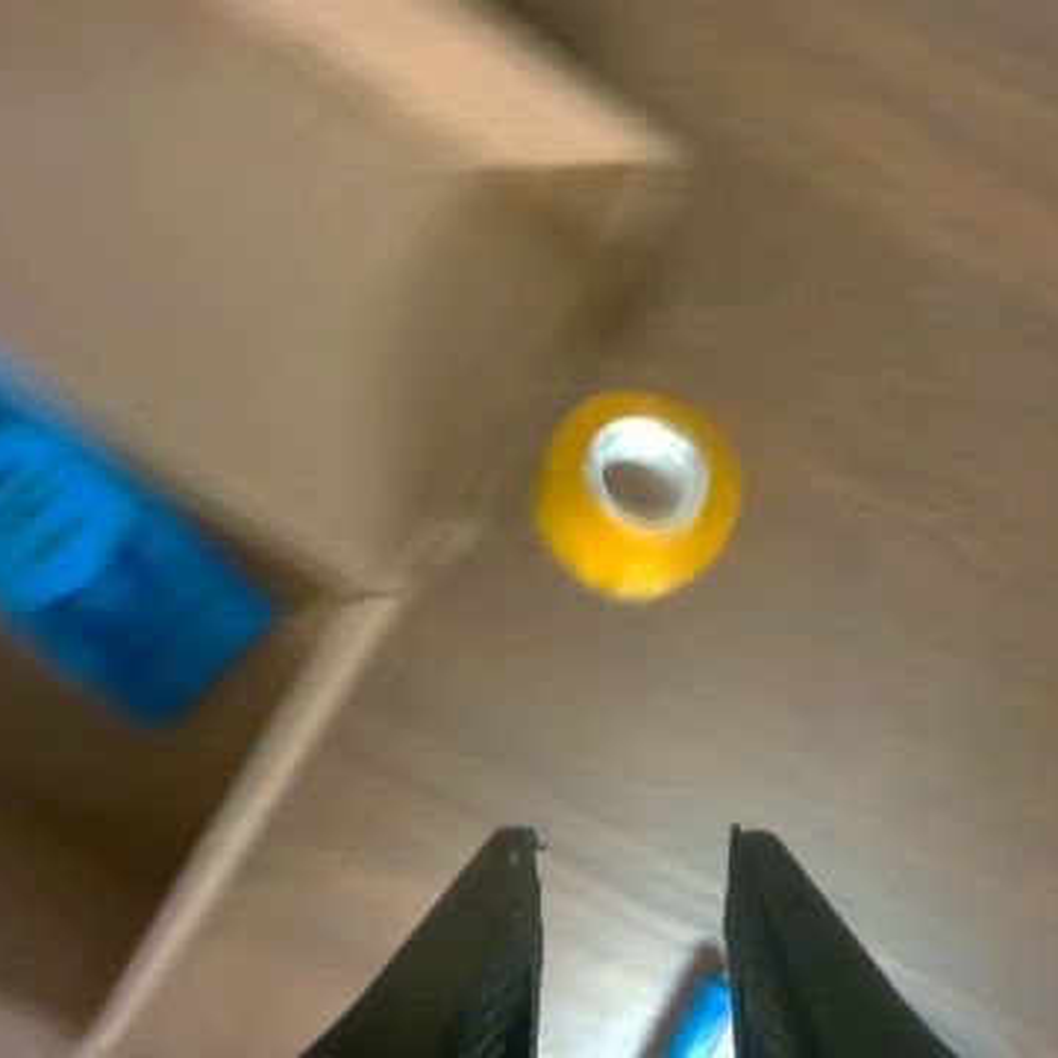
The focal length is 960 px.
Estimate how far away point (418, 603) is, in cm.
33.3
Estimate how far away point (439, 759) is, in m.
0.335
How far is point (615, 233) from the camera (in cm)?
33.3
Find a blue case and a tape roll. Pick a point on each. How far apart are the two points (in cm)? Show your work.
Blue case: at (80, 556), depth ≈ 29.4 cm
Tape roll: at (642, 480), depth ≈ 33.8 cm
Offset in the image plane ≈ 17.6 cm
Depth offset = 33.8 - 29.4 = 4.4 cm
Straight-line distance = sqrt(offset in the image plane^2 + depth offset^2) = sqrt(17.6^2 + 4.4^2) = 18.1 cm
